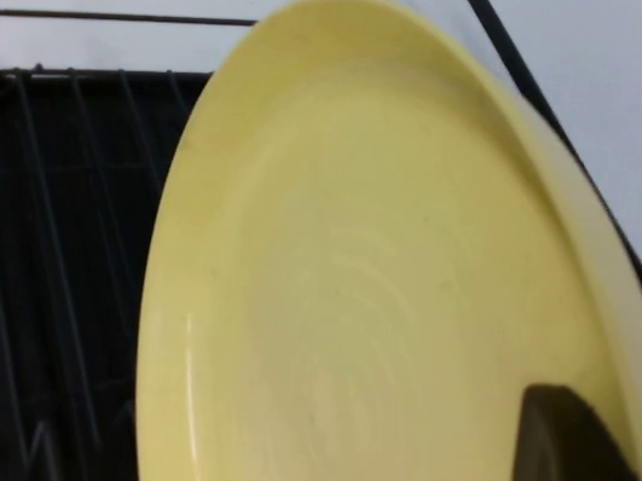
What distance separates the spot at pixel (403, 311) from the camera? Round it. 17 cm.
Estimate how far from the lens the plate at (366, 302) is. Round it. 18 cm.
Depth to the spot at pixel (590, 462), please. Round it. 9 cm.
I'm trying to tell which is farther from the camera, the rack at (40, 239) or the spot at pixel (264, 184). The rack at (40, 239).
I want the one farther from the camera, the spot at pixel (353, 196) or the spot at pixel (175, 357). The spot at pixel (175, 357).
